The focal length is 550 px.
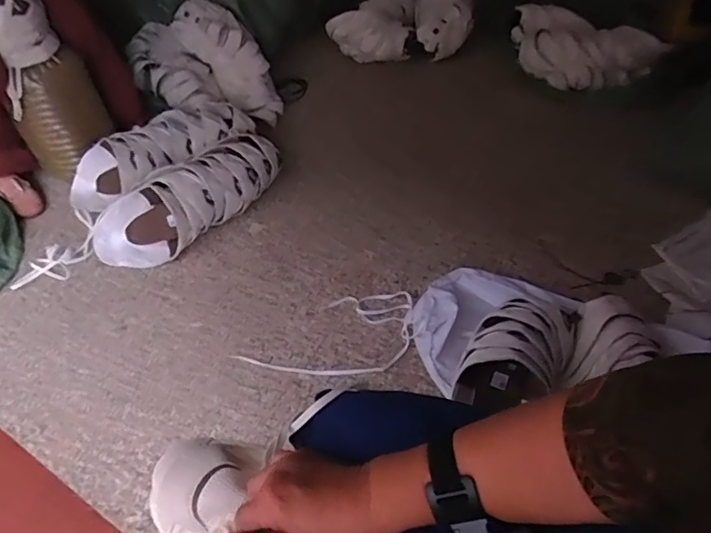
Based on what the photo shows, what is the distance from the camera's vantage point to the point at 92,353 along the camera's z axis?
109.5cm

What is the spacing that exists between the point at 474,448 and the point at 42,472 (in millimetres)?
856

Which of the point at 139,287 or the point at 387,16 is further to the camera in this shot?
the point at 387,16

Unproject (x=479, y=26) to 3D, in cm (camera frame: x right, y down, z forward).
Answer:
(32.7, -63.1, 144.6)

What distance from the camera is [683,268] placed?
3.372ft

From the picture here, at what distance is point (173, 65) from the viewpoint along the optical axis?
5.023 feet

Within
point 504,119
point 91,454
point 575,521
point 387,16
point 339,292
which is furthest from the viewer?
point 387,16

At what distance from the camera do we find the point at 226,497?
0.467m

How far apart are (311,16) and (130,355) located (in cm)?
115.4

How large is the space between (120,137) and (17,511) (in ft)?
2.673

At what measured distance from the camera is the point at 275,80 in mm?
1587

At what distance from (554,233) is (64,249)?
109.3 centimetres

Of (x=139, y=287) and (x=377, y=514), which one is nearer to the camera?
(x=377, y=514)

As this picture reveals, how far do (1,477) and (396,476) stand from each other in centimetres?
84.9

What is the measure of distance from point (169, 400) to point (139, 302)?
0.245 metres

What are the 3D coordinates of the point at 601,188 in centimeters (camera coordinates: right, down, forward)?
(50.9, -16.2, 113.6)

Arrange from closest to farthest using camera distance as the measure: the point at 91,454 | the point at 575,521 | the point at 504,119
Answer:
the point at 575,521, the point at 91,454, the point at 504,119

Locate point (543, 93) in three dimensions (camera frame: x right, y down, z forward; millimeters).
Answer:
(468, -431, 1369)

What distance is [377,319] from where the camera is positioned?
1.087m

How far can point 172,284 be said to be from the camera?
1184 mm

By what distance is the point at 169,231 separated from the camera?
123.6cm

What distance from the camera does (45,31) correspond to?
1200 mm

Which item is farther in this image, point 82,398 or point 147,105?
point 147,105
